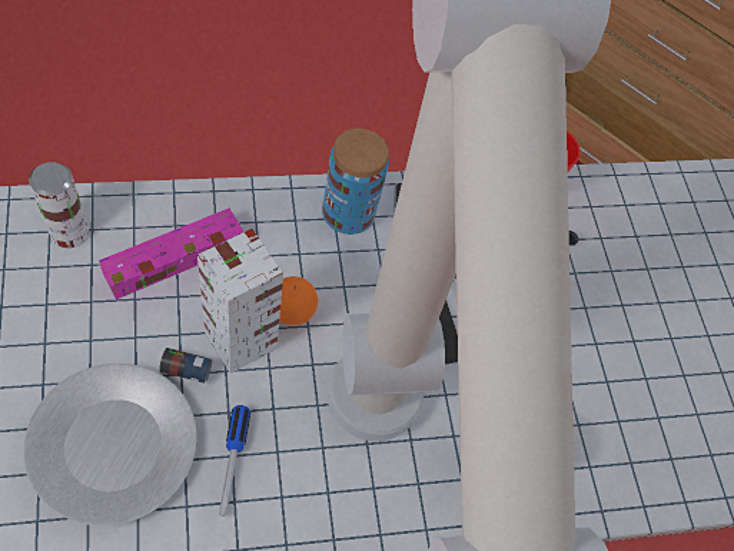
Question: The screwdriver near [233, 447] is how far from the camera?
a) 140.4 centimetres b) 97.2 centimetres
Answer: b

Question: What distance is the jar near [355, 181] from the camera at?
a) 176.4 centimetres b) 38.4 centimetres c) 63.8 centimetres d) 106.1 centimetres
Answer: d

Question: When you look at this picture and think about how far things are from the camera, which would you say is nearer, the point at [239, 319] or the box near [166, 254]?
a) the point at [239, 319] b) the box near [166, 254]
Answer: a

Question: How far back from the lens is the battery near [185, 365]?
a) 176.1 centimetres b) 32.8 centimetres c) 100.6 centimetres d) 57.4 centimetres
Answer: c

